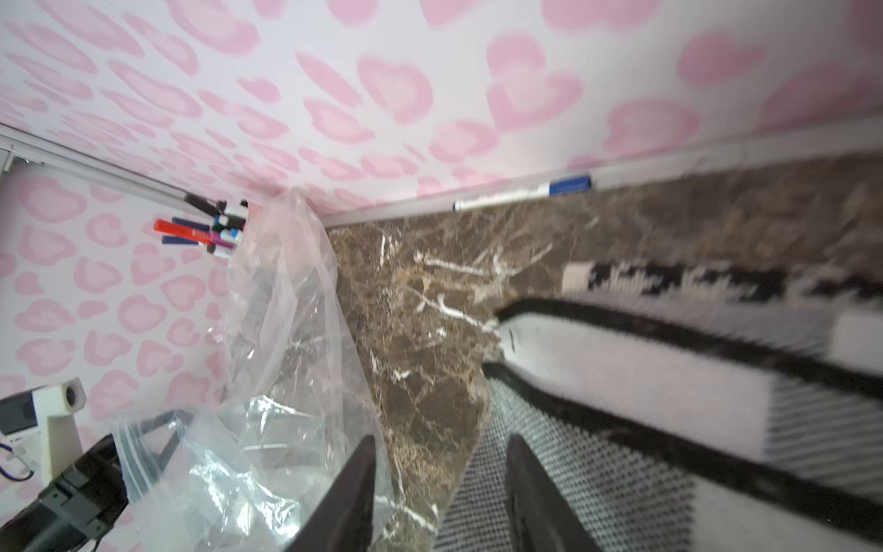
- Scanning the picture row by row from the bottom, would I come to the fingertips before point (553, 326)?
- Yes
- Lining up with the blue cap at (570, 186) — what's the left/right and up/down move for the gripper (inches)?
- Right: 4.3 inches / up: 1.4 inches
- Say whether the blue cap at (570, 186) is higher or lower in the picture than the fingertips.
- Higher
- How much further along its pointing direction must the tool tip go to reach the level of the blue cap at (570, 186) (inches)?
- 7.9 inches
